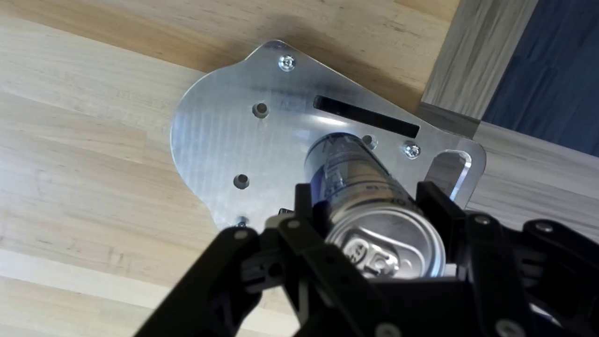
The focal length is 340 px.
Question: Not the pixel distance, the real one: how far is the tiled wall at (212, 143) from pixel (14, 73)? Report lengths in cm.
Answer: Can't see any tiled wall.

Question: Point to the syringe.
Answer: Syringe not found.

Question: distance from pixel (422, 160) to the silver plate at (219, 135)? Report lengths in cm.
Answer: 18.6

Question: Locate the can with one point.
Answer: (353, 175)

